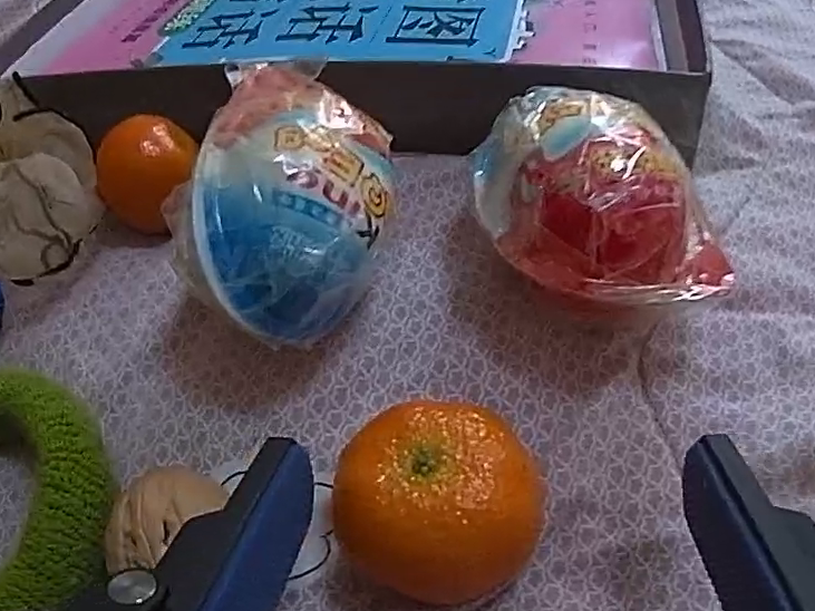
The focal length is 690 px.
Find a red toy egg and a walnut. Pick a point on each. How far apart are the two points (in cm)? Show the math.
Red toy egg: at (592, 204), depth ≈ 14.0 cm
Walnut: at (157, 511), depth ≈ 11.4 cm
Offset across the image ≈ 10.4 cm
Depth offset = 14.0 - 11.4 = 2.6 cm
Straight-line distance = √(offset across the image² + depth offset²) = √(10.4² + 2.6²) = 10.7 cm
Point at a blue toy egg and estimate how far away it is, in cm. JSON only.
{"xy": [285, 215], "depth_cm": 13.6}
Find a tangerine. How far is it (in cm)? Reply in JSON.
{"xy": [438, 500], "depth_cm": 11.4}
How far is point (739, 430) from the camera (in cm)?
14.7
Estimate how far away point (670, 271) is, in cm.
14.5
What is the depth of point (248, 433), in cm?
14.6
